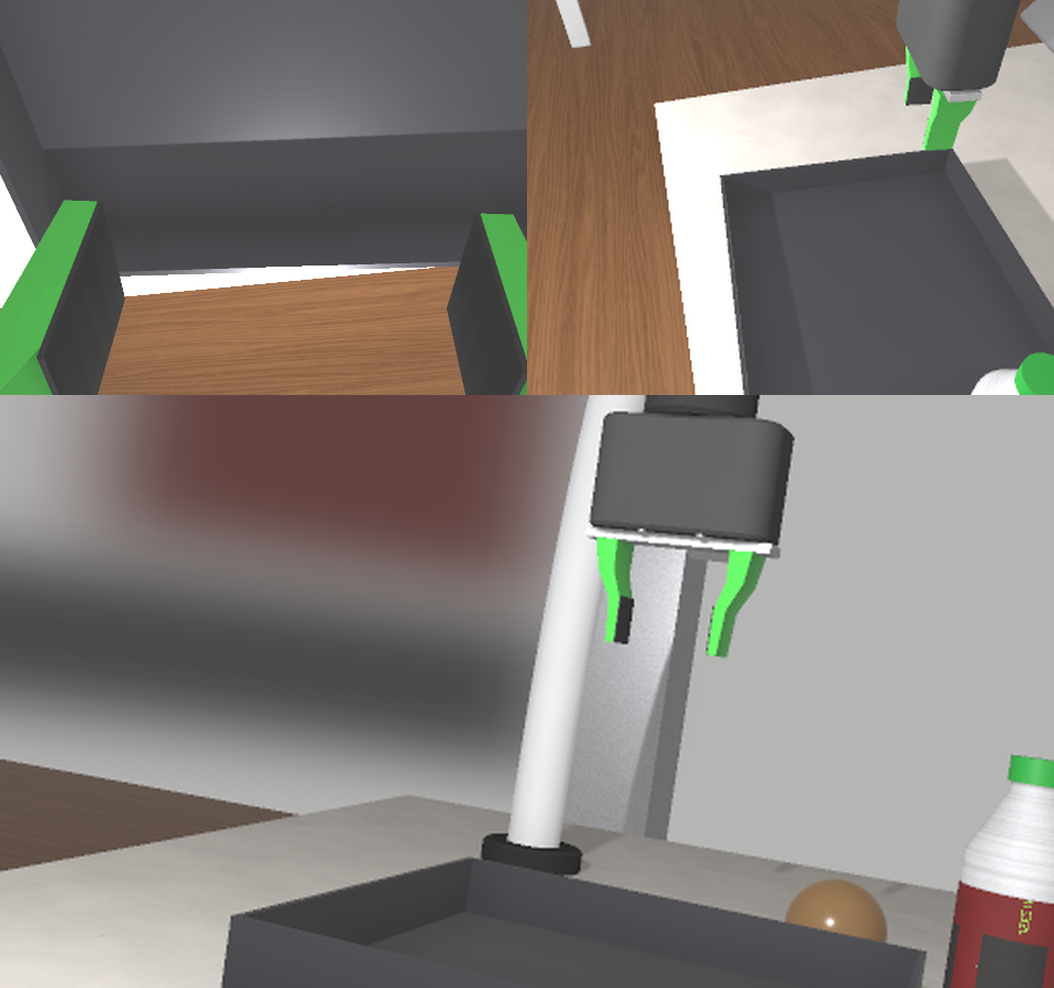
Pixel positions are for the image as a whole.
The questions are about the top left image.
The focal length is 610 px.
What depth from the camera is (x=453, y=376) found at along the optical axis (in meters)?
1.56

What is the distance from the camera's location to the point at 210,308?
1430mm

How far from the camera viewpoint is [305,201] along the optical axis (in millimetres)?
344

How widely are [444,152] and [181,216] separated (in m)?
0.15

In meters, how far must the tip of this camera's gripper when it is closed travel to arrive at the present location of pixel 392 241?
0.25

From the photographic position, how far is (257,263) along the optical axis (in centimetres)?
33.0

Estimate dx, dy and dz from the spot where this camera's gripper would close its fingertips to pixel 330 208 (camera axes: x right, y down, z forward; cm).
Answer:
(3.4, -0.4, 25.1)

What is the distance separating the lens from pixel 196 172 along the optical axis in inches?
13.19

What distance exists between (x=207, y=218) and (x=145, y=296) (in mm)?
1104

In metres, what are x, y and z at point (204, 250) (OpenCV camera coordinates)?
(-0.033, 0.030, 0.341)

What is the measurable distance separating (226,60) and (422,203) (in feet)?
0.45

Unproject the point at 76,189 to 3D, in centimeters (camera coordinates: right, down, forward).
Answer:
(-10.5, -0.5, 34.8)

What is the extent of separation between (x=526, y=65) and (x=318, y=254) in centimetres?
14.2

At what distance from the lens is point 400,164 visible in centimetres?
32.3

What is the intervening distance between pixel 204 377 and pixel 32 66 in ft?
4.68

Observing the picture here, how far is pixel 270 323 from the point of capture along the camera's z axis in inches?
57.24

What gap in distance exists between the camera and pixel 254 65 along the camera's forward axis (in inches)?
11.44

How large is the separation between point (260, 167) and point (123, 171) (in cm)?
7.5

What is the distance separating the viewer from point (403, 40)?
27.8 cm

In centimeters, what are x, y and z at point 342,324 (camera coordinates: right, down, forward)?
(18.7, 30.2, 144.4)
